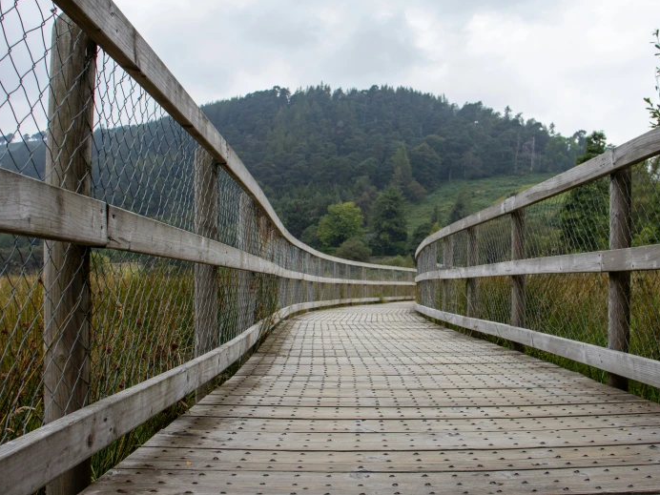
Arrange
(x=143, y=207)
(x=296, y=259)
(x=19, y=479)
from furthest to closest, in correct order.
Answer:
(x=296, y=259)
(x=143, y=207)
(x=19, y=479)

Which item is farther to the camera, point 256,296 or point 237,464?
point 256,296

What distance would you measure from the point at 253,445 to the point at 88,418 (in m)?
0.77

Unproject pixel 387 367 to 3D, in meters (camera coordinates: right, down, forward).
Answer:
(0.40, 0.84, 4.11)

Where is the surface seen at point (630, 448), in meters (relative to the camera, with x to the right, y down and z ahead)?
(1.07, 0.71, 2.09)

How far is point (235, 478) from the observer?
183 cm

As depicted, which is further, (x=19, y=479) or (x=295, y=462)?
(x=295, y=462)

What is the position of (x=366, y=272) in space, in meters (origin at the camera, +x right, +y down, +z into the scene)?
(1.05, 0.71, 16.85)

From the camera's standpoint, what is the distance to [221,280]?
3597 mm

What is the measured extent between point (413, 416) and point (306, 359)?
6.37ft

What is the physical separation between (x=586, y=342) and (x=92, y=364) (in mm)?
2745

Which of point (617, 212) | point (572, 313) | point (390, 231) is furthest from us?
point (390, 231)

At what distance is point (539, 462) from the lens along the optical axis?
197cm

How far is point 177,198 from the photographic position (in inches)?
106

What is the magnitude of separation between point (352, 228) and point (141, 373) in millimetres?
73369

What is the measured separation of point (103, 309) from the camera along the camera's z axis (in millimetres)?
2132

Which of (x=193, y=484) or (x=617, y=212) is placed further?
(x=617, y=212)

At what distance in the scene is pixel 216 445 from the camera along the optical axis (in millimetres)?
2155

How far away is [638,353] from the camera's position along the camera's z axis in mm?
3017

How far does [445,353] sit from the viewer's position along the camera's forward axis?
483cm

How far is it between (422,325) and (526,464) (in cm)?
596

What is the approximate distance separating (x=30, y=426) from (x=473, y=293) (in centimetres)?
462

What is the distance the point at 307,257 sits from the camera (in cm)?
1016
